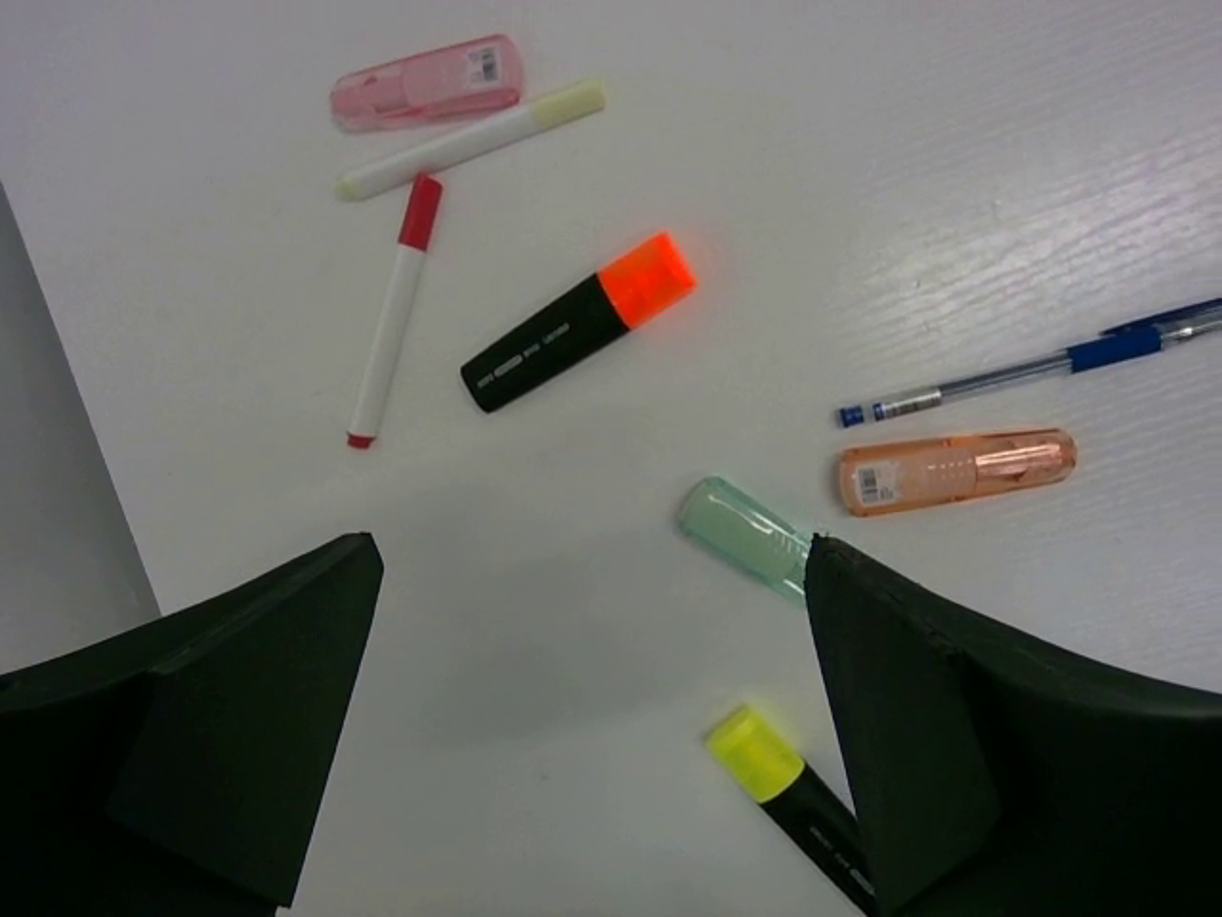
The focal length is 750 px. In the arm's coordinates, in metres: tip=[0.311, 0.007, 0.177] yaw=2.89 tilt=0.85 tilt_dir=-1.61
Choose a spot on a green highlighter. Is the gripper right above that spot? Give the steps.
Green highlighter: pixel (739, 530)
Spot straight below the gripper: (694, 487)
Gap right in the picture ≈ 0.019 m
Gap up in the picture ≈ -0.017 m
Picture right, in the arm's axes = (cos(yaw), sin(yaw)) = (cos(2.89), sin(2.89)) = (-0.969, 0.249)
Picture up, in the arm's axes = (-sin(yaw), cos(yaw)) = (-0.249, -0.969)
Move = gap right · picture right + gap up · picture up = 0.019 · (-0.969, 0.249) + (-0.017) · (-0.249, -0.969) = (-0.014, 0.021) m
New position = tip + move = (0.311, 0.007) + (-0.014, 0.021) = (0.297, 0.028) m
Length of the move = √((-0.014)² + 0.021²) = 0.025 m
Lined up (within 0.02 m)? 0.025 ≥ 0.02, so no
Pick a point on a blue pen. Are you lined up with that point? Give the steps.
Blue pen: pixel (1148, 335)
Spot straight below the gripper: (694, 487)
Gap right in the picture ≈ 0.164 m
Gap up in the picture ≈ 0.057 m
Picture right, in the arm's axes = (cos(yaw), sin(yaw)) = (cos(2.89), sin(2.89)) = (-0.969, 0.249)
Picture up, in the arm's axes = (-sin(yaw), cos(yaw)) = (-0.249, -0.969)
Move = gap right · picture right + gap up · picture up = 0.164 · (-0.969, 0.249) + 0.057 · (-0.249, -0.969) = (-0.173, -0.014) m
New position = tip + move = (0.311, 0.007) + (-0.173, -0.014) = (0.138, -0.007) m
Length of the move = √((-0.173)² + (-0.014)²) = 0.174 m
Lined up (within 0.02 m)? 0.174 ≥ 0.02, so no
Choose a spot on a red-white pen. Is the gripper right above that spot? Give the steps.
Red-white pen: pixel (426, 190)
Spot straight below the gripper: (694, 487)
Gap right in the picture ≈ -0.112 m
Gap up in the picture ≈ 0.125 m
Picture right, in the arm's axes = (cos(yaw), sin(yaw)) = (cos(2.89), sin(2.89)) = (-0.969, 0.249)
Picture up, in the arm's axes = (-sin(yaw), cos(yaw)) = (-0.249, -0.969)
Move = gap right · picture right + gap up · picture up = -0.112 · (-0.969, 0.249) + 0.125 · (-0.249, -0.969) = (0.077, -0.149) m
New position = tip + move = (0.311, 0.007) + (0.077, -0.149) = (0.388, -0.142) m
Length of the move = √(0.077² + (-0.149)²) = 0.168 m
Lined up (within 0.02 m)? 0.168 ≥ 0.02, so no
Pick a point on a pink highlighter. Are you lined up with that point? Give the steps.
Pink highlighter: pixel (472, 77)
Spot straight below the gripper: (694, 487)
Gap right in the picture ≈ -0.087 m
Gap up in the picture ≈ 0.167 m
Picture right, in the arm's axes = (cos(yaw), sin(yaw)) = (cos(2.89), sin(2.89)) = (-0.969, 0.249)
Picture up, in the arm's axes = (-sin(yaw), cos(yaw)) = (-0.249, -0.969)
Move = gap right · picture right + gap up · picture up = -0.087 · (-0.969, 0.249) + 0.167 · (-0.249, -0.969) = (0.043, -0.183) m
New position = tip + move = (0.311, 0.007) + (0.043, -0.183) = (0.354, -0.176) m
Length of the move = √(0.043² + (-0.183)²) = 0.188 m
Lined up (within 0.02 m)? 0.188 ≥ 0.02, so no
